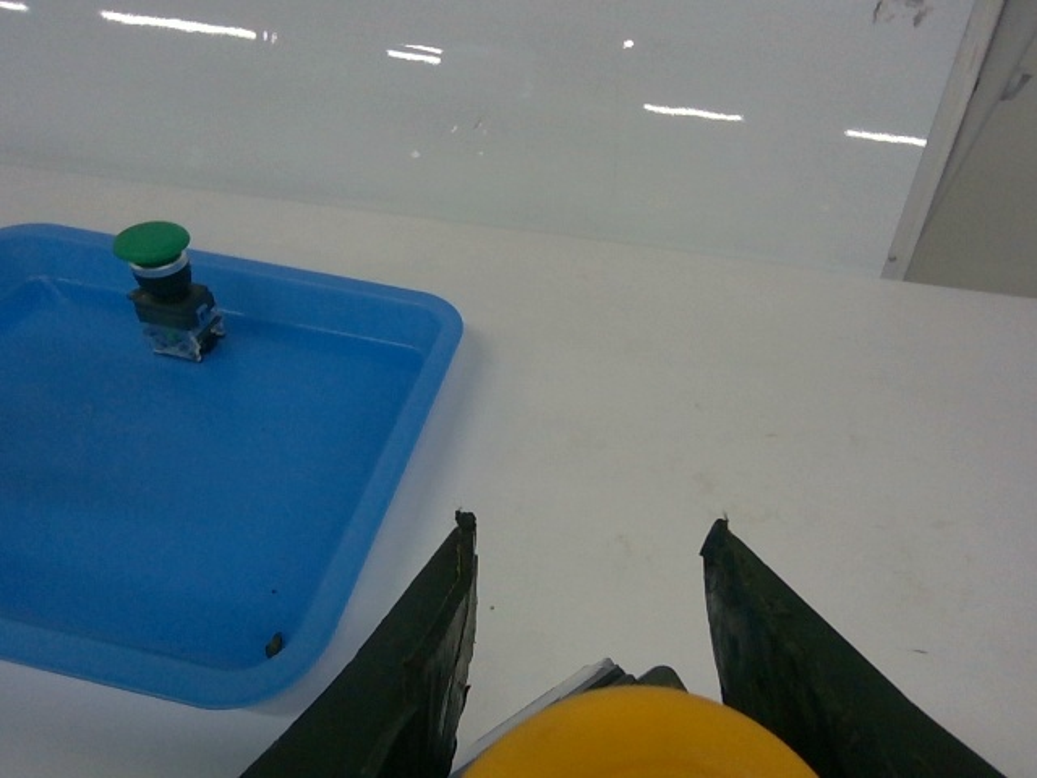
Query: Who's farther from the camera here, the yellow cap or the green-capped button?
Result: The green-capped button.
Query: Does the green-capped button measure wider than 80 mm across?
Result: No.
